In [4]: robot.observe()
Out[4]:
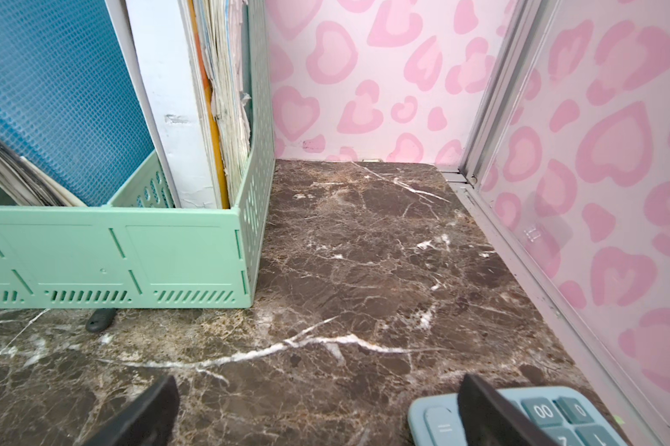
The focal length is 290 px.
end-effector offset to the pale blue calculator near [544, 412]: 137 millimetres right; 83 millimetres down; 49 millimetres forward.
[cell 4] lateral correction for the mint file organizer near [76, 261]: Left.
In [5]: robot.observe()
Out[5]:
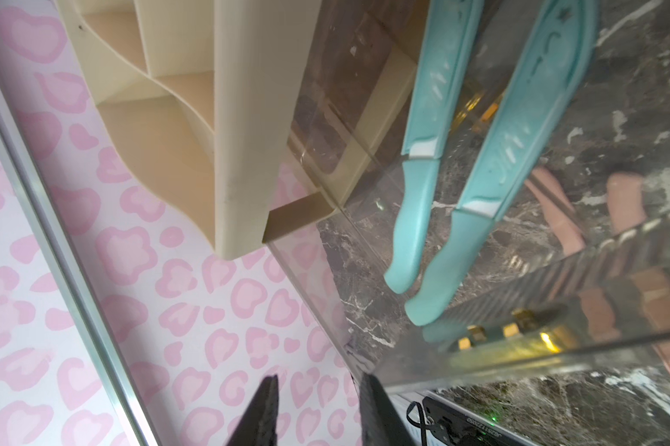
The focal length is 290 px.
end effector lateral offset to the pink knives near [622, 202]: 220 millimetres right.
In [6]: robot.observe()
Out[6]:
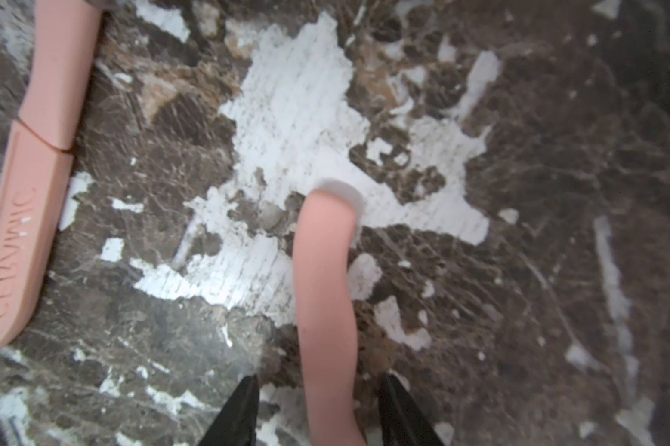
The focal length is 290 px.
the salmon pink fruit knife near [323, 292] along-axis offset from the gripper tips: 12 millimetres.
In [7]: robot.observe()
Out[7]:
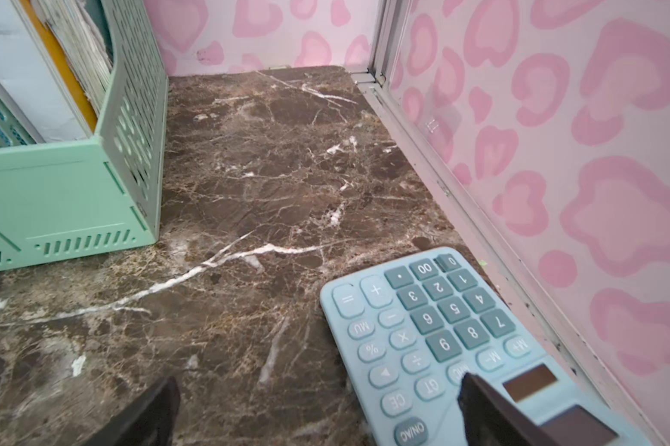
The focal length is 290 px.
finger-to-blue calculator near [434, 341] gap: 111 millimetres.
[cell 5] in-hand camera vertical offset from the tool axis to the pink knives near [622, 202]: 11 millimetres up.
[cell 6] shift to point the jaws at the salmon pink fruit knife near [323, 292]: 2 millimetres right; 30 millimetres up.
